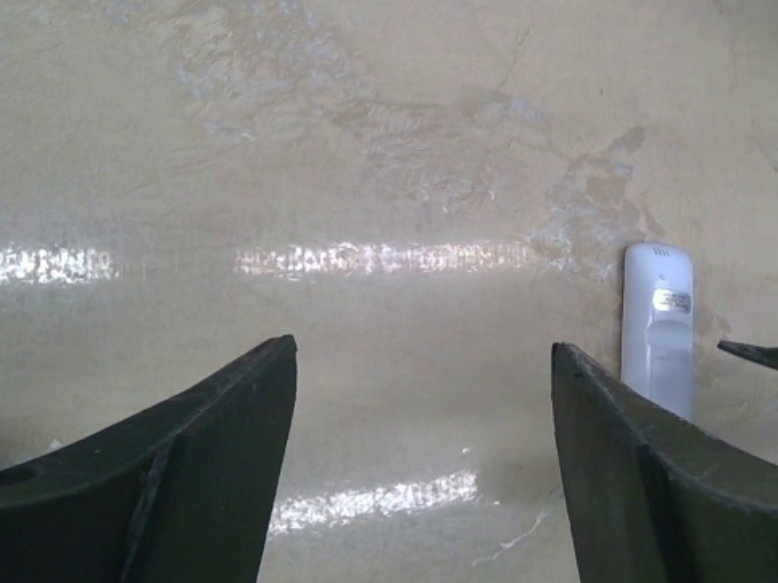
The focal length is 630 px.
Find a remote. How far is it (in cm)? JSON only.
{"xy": [659, 343], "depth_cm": 35.9}
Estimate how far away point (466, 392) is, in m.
0.33
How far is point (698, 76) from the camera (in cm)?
42.6
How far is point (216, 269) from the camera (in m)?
0.29
